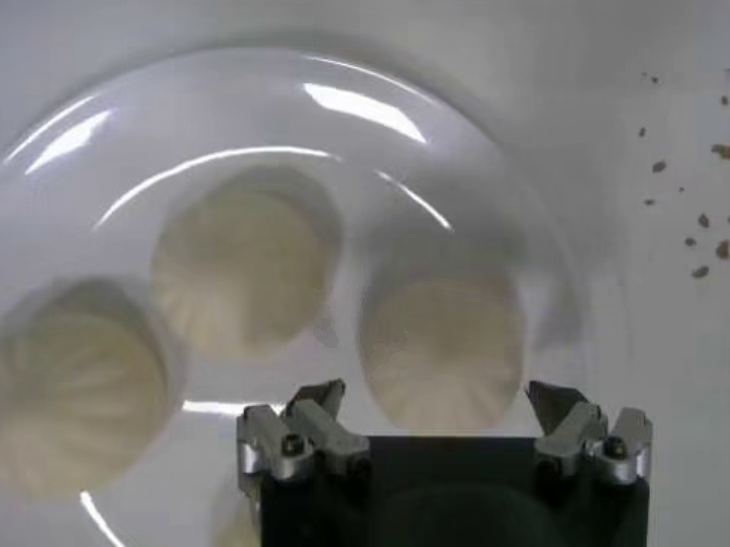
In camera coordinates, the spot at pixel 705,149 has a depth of 25.9 cm.
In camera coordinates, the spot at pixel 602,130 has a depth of 26.1 cm.
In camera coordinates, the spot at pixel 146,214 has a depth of 25.5 cm.
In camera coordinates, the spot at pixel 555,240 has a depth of 23.9 cm.
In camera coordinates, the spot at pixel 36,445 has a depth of 20.9 cm.
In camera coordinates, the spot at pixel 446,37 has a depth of 26.3 cm.
